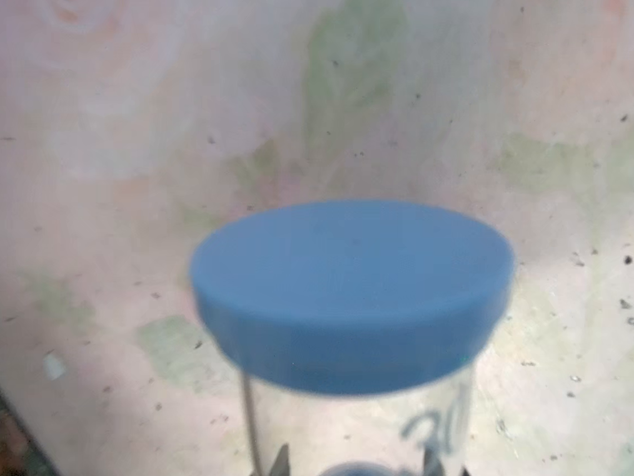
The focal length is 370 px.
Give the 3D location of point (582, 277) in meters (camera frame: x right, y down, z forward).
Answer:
(0.084, 0.012, 0.112)

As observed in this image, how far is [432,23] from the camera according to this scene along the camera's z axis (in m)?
0.10

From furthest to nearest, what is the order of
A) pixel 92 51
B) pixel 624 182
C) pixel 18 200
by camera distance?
pixel 18 200 > pixel 92 51 > pixel 624 182

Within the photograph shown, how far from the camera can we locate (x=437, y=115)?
11.0 cm

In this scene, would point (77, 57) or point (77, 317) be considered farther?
point (77, 317)

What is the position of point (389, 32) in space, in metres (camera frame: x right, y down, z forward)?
(0.022, -0.055, 0.108)

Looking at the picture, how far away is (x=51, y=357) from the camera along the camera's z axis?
0.543ft

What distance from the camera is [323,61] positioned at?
0.373 feet

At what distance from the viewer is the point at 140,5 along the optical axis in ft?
0.40

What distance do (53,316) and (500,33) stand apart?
187 millimetres

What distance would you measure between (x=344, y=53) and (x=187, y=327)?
107 millimetres

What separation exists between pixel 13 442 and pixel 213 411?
99 millimetres

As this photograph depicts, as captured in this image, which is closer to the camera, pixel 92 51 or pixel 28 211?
pixel 92 51

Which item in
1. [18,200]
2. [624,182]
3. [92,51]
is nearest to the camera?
[624,182]

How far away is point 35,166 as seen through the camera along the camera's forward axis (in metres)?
0.14

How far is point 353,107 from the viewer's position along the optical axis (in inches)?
4.53

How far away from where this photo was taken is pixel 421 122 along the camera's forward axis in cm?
11.2

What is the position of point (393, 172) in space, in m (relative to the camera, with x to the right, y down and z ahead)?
(0.025, -0.019, 0.117)

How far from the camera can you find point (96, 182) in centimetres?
14.1

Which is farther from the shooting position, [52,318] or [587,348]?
[52,318]

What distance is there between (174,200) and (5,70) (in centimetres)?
7.0

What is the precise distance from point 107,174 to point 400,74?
106 mm

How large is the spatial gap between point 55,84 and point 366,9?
107 millimetres
